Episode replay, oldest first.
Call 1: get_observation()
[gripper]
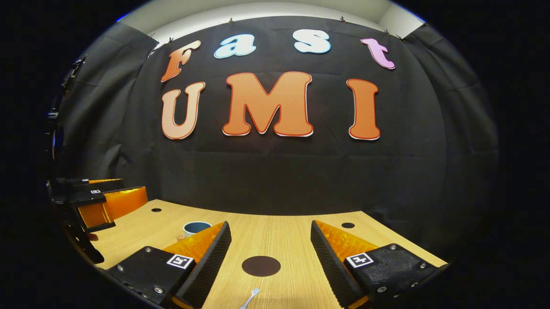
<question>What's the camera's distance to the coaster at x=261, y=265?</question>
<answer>I'd estimate 26.1 centimeters.</answer>
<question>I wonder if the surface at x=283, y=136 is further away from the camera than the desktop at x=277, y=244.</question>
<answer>yes</answer>
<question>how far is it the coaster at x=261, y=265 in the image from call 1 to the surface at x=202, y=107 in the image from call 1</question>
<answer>Just about 68.8 centimeters.</answer>
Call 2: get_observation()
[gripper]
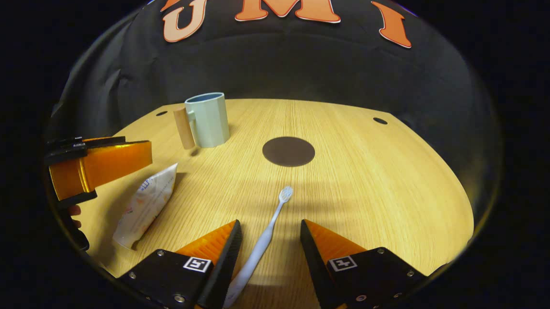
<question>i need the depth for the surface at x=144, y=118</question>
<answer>45.1 centimeters, roughly.</answer>
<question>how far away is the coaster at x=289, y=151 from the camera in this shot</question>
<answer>The coaster at x=289, y=151 sits about 25.1 centimeters away.</answer>
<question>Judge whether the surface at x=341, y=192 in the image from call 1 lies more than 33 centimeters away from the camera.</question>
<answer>yes</answer>
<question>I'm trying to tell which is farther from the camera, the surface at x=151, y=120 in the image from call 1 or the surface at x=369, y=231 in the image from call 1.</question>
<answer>the surface at x=151, y=120 in the image from call 1</answer>
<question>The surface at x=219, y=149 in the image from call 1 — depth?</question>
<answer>About 59.3 centimeters.</answer>
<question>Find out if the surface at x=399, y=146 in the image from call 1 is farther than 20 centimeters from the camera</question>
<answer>yes</answer>
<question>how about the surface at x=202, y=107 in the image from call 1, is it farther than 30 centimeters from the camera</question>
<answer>yes</answer>
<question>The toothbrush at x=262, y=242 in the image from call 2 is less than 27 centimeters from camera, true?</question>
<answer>yes</answer>
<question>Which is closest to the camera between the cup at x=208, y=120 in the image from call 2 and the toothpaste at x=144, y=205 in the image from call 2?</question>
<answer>the toothpaste</answer>
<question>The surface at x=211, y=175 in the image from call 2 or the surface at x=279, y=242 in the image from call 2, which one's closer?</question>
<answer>Should be the surface at x=279, y=242 in the image from call 2.</answer>
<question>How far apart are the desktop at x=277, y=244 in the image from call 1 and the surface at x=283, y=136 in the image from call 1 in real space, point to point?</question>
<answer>Close to 41.6 centimeters.</answer>
